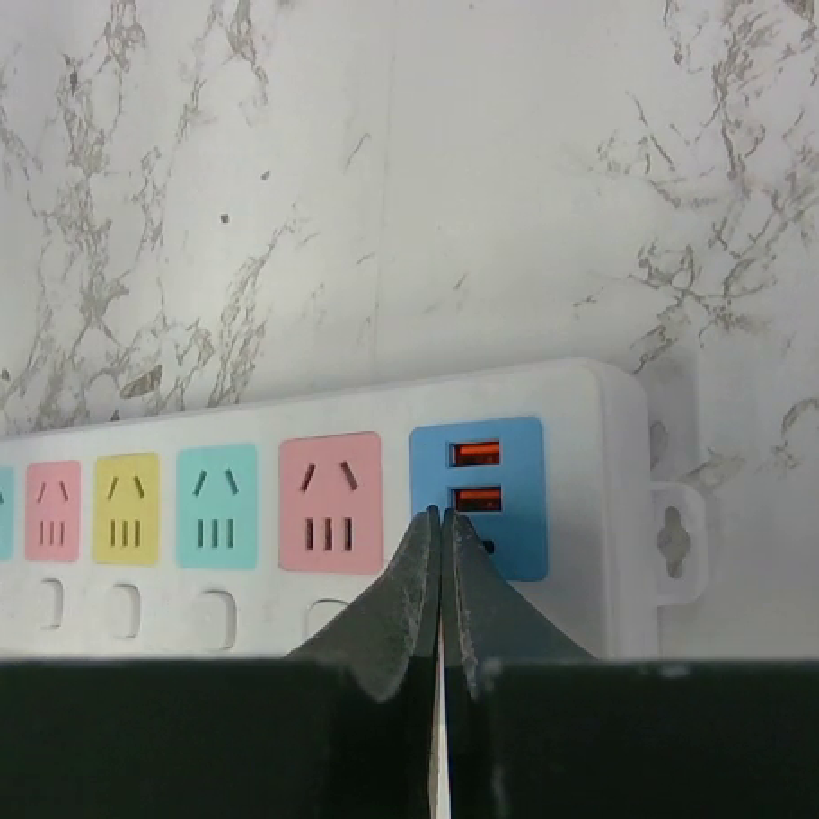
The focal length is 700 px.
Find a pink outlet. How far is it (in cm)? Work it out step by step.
Position in the image: (331, 475)
Opposite edges: (330, 437), (330, 572)
Span in pixels = 572 - 437 = 135 px
True span ≈ 3.3 cm
Distance = focal length * true span / span in pixels = 700 * 3.3 / 135 = 17.1 cm
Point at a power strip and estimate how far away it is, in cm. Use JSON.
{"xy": [207, 530], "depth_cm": 19.6}
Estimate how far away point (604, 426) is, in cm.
13.9
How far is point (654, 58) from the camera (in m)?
0.17
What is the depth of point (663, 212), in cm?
16.6
